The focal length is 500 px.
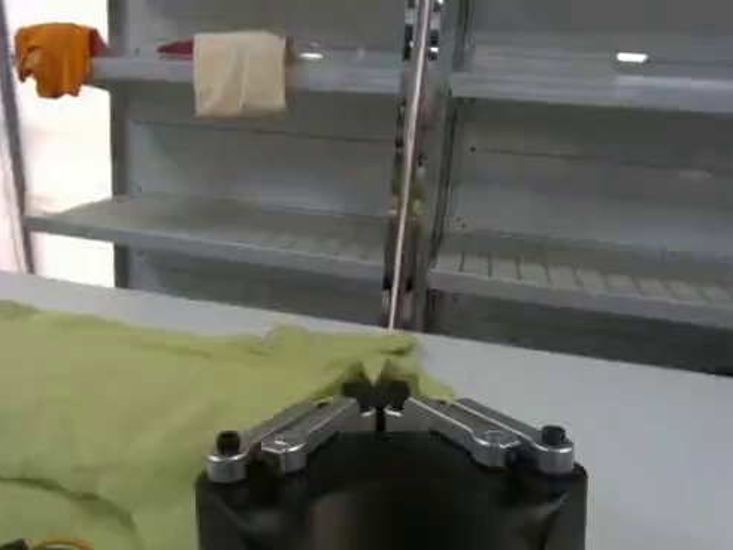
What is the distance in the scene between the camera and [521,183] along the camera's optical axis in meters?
1.25

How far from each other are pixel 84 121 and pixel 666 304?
181.6 centimetres

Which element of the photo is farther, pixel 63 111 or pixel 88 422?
pixel 63 111

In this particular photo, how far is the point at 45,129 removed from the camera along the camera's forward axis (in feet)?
5.93

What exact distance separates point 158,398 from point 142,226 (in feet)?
2.84

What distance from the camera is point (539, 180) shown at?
1243 mm

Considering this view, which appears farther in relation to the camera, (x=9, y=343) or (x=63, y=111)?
(x=63, y=111)

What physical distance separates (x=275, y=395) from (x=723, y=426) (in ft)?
1.24

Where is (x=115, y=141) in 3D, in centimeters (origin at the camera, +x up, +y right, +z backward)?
(39.2, -73.6, -144.5)

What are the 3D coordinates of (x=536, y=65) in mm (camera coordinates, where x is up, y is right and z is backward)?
(503, 409, -1195)

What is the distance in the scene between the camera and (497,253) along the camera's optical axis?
3.682ft

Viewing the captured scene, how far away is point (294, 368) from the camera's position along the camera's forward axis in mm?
450

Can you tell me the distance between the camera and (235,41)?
0.95 m

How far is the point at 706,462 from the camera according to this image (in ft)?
1.21

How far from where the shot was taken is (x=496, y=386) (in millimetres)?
451

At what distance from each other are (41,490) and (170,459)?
0.07m

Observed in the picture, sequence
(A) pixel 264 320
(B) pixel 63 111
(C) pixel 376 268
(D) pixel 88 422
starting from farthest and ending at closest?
(B) pixel 63 111
(C) pixel 376 268
(A) pixel 264 320
(D) pixel 88 422

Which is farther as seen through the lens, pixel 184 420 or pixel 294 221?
pixel 294 221

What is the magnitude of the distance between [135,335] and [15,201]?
1.85 meters

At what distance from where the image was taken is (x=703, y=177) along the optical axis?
116.0 centimetres

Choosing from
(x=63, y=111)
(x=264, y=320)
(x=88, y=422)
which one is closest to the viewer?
(x=88, y=422)

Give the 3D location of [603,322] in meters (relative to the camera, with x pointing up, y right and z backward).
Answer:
(-0.121, 0.612, -1.272)

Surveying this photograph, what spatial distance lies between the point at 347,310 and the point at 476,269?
1.661 feet
